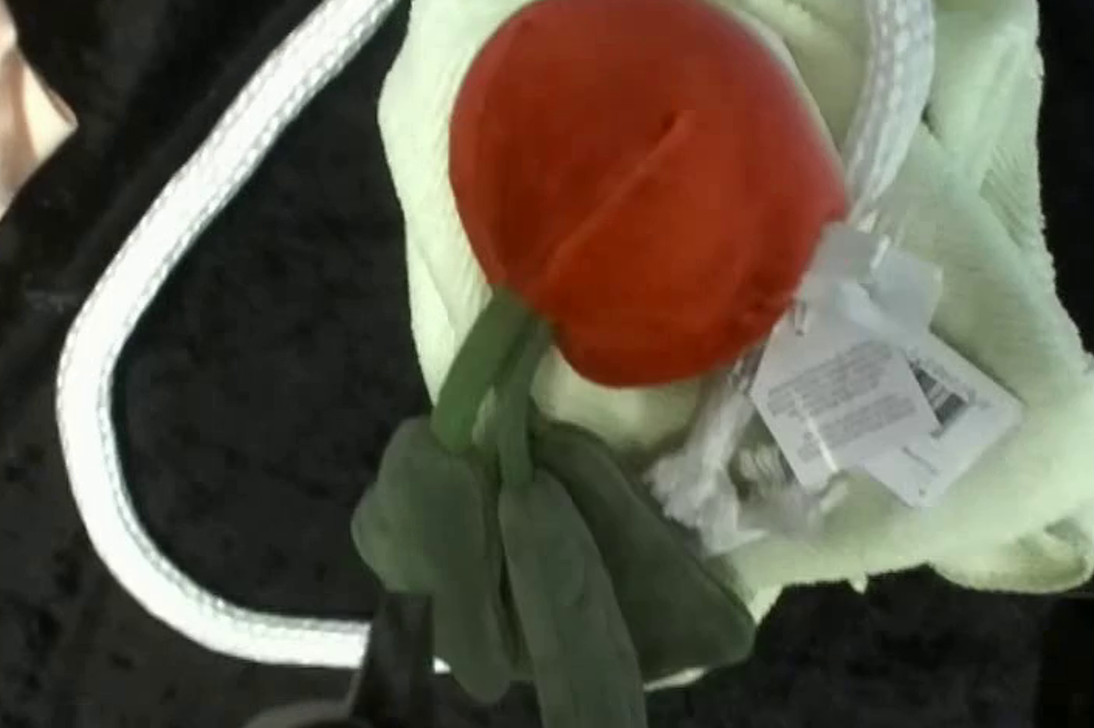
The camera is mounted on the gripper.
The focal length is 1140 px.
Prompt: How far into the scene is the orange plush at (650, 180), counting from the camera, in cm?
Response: Roughly 21.0 cm

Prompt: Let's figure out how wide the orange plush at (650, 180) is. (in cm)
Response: Roughly 7.8 cm

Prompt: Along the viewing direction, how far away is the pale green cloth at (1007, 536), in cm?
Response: Roughly 24.6 cm

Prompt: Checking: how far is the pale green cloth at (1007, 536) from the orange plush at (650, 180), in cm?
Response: Roughly 11.2 cm

